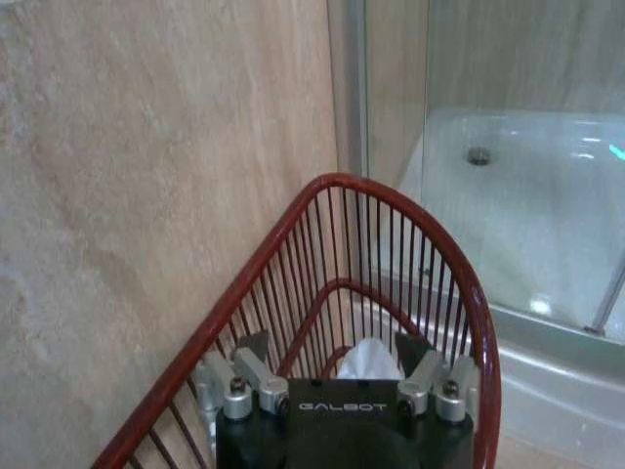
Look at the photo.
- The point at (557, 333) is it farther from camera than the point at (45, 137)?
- yes
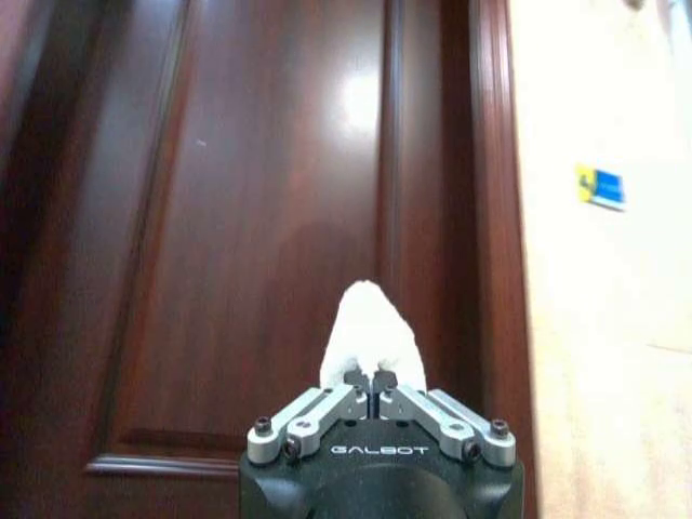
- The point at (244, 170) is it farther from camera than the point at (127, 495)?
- yes
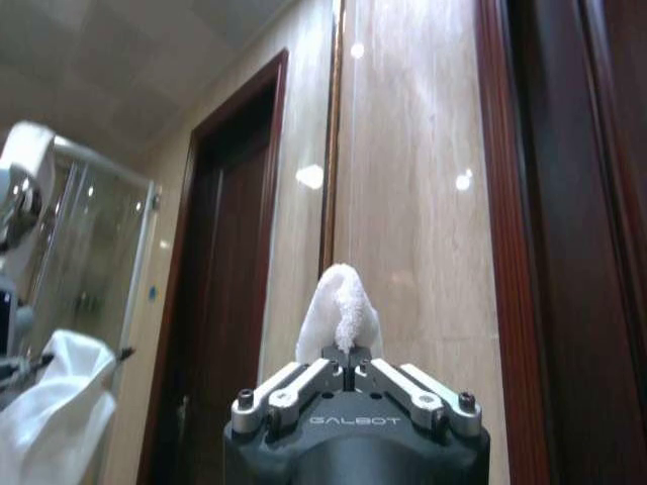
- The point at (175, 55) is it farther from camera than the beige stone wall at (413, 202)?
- yes
